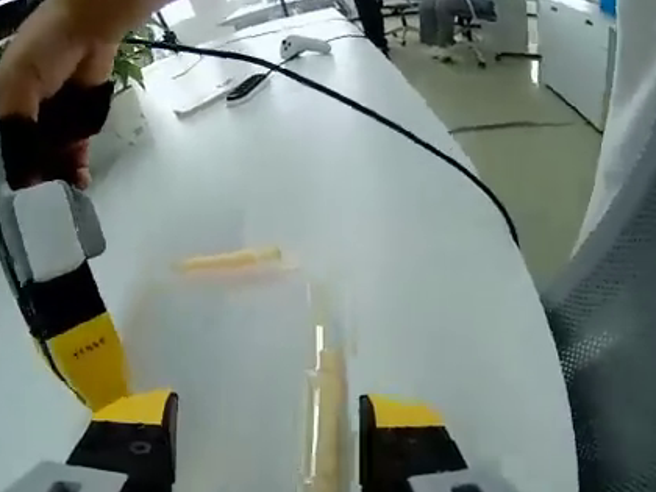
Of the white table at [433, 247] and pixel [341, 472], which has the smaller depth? pixel [341, 472]
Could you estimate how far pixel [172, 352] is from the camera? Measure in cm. 21.3
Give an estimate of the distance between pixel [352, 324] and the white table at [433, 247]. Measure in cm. 8.7
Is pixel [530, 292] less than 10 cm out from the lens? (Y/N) N
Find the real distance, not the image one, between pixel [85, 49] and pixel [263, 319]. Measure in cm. 20.0
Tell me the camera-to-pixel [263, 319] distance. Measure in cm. 22.4
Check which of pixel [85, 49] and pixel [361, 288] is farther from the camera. pixel [361, 288]
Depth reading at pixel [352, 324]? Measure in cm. 21.1
